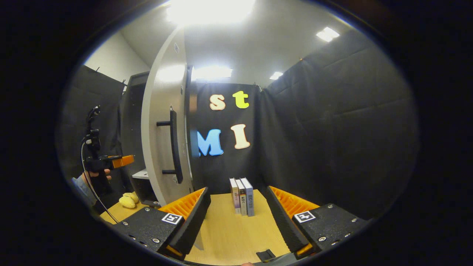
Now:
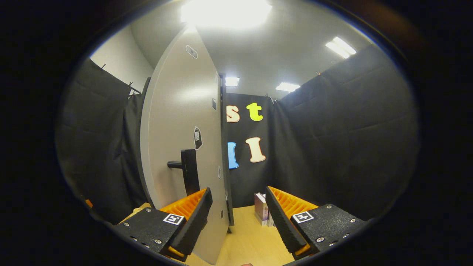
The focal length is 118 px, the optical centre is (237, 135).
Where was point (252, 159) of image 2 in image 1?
[236, 146]
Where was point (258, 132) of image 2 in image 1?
[244, 119]
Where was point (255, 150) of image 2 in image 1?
[239, 137]
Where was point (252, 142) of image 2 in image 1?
[237, 128]
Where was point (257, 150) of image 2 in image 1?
[242, 137]
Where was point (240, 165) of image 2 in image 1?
[224, 151]
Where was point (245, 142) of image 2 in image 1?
[230, 129]
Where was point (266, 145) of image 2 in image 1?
[251, 131]
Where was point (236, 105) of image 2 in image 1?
[222, 94]
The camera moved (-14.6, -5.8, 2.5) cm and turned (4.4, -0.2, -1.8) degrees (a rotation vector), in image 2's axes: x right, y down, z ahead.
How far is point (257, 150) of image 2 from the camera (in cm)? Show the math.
Same point in image 1: (242, 137)
Lens distortion: small
Without the rotation = (242, 137) rotated by (-4.4, 0.2, 1.8) degrees = (242, 146)
Shift in x = 242 - 257 = -15 px
Pixels from centre = 242 - 237 = 5 px
Depth = (focal length * move right - pixels from centre * move ahead) / shift = (118 * (-14.6) - 5 * 2.5) / (-15) = (-1722.8 - 12.5) / (-15) = -1735.3 / (-15) = 115.7 cm
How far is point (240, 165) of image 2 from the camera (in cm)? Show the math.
Same point in image 1: (224, 151)
Lens distortion: small
Without the rotation = (224, 151) rotated by (-4.4, 0.2, 1.8) degrees = (224, 160)
Shift in x = 224 - 240 = -16 px
Pixels from centre = 224 - 237 = -13 px
Depth = (focal length * move right - pixels from centre * move ahead) / shift = (118 * (-14.6) - (-13) * 2.5) / (-16) = (-1722.8 - (-32.5)) / (-16) = -1690.3 / (-16) = 105.6 cm
